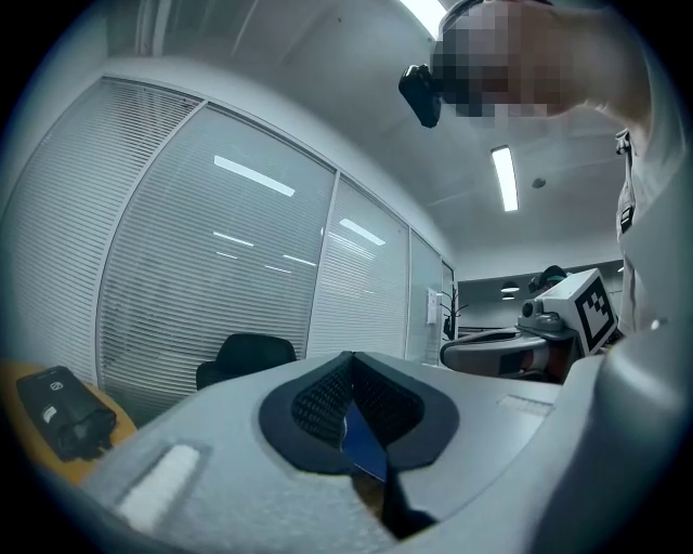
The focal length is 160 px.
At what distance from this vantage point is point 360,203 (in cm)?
123.7

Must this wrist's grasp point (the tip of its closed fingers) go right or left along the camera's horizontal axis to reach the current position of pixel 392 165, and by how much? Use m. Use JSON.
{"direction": "right", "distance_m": 0.463}

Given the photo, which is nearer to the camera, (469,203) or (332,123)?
(332,123)

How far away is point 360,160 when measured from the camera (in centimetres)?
130.8

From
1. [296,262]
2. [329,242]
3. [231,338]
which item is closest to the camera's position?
[231,338]

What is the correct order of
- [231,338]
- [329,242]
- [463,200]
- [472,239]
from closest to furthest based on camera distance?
[231,338] → [329,242] → [463,200] → [472,239]

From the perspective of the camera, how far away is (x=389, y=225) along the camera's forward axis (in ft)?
4.78

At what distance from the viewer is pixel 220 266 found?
1.996ft

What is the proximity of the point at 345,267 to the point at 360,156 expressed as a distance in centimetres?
108.3

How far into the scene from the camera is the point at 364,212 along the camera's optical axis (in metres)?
1.25

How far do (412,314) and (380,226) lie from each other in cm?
89.4

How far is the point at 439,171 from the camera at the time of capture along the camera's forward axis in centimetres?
186.8

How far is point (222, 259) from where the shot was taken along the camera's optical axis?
2.026 feet

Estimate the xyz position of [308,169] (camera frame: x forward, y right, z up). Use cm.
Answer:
(96.5, -29.7, 70.1)

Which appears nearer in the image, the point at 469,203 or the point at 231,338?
the point at 231,338

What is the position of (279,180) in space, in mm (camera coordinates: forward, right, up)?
(833, -424, 549)

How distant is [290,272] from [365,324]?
2.042 ft

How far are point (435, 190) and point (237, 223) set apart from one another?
2556 millimetres

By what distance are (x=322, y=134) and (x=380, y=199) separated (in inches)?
29.29

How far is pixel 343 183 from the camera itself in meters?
1.16

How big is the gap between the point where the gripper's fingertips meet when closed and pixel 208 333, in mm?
781

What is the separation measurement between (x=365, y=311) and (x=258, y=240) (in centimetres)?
80.8

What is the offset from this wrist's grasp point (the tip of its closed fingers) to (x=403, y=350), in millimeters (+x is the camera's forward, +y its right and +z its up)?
(1268, 458, -648)

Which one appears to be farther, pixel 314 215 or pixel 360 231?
pixel 360 231

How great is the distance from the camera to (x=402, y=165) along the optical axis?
1.85 m

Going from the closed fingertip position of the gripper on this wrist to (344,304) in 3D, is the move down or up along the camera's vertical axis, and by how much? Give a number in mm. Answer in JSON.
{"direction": "down", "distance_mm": 144}

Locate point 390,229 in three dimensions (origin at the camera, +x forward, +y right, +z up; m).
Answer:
(1.454, 0.350, 0.404)
